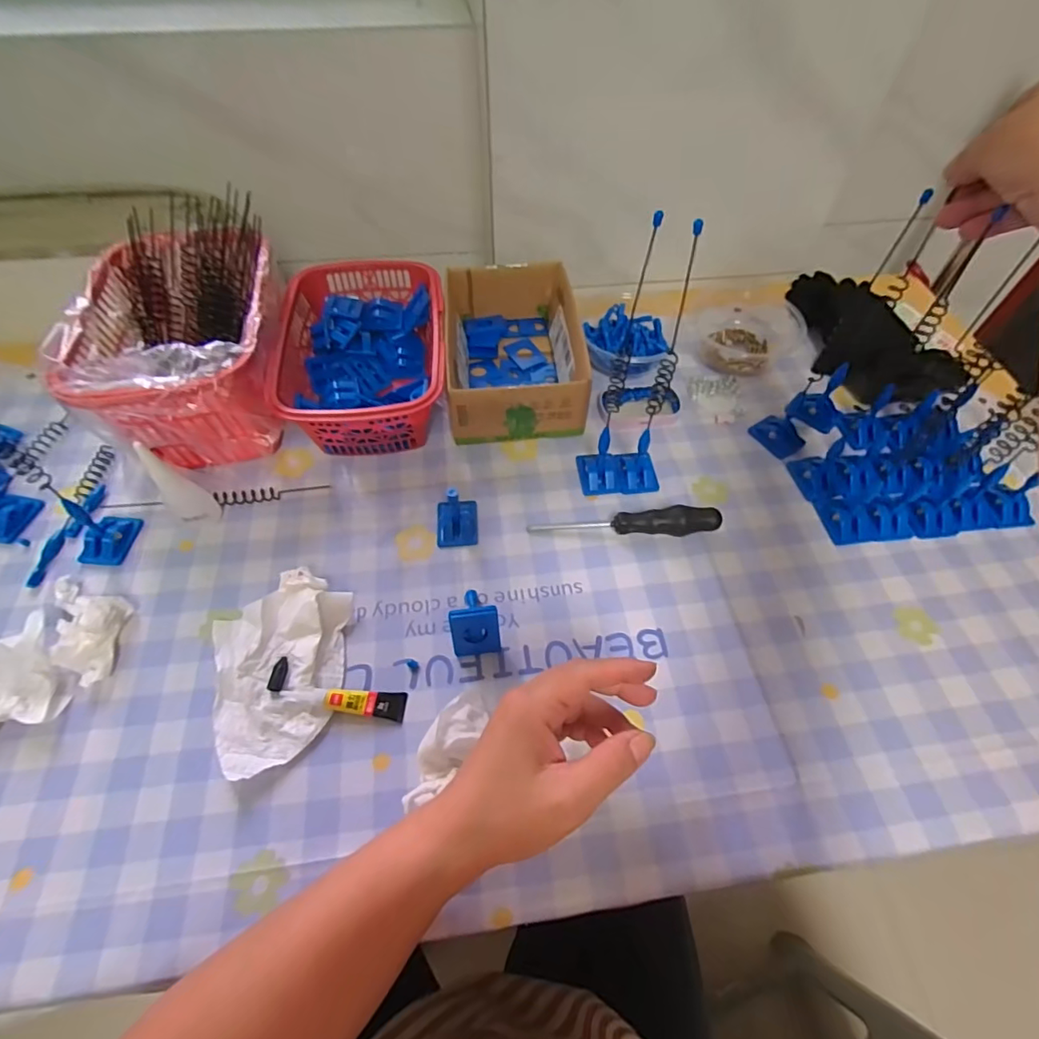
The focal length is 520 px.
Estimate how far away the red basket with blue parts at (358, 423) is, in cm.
51.0
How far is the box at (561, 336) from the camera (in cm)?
52.2
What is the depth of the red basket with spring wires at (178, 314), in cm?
48.9
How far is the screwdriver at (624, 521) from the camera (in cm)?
43.5
